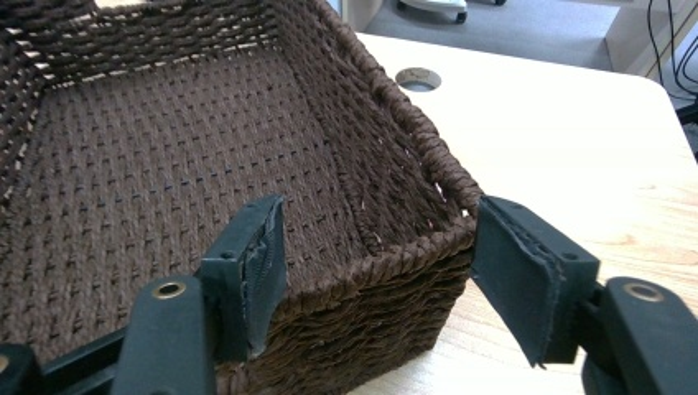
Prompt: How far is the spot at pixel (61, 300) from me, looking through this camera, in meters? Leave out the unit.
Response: 0.219

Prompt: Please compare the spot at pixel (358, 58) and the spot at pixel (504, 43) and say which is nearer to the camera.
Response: spot at pixel (358, 58)

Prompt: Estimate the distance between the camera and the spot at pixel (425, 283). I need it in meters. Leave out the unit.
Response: 0.136

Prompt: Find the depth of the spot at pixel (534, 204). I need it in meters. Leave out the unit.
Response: 0.270

